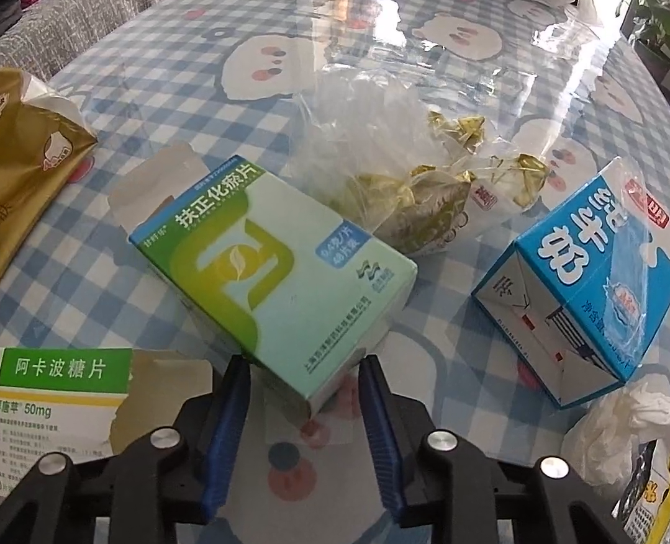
Input: What's the range from the camera to pixel column 354, row 511 in inches? Number only.
Output: 4.4
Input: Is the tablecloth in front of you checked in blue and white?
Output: Yes, the tablecloth has a blue and white check.
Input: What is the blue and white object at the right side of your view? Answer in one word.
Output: Carton
Input: How far back from the lens is the blue milk carton at pixel column 584, row 292 in inches? Number only.
Output: 4.3
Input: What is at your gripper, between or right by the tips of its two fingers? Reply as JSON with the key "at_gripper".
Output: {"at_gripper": "green medicine box"}
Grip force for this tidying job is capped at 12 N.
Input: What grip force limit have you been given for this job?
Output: 12 N
Input: Need depth of the green medicine box at pixel column 274, row 267 from the camera. (Unit: inches) Number only.
Output: 4.0
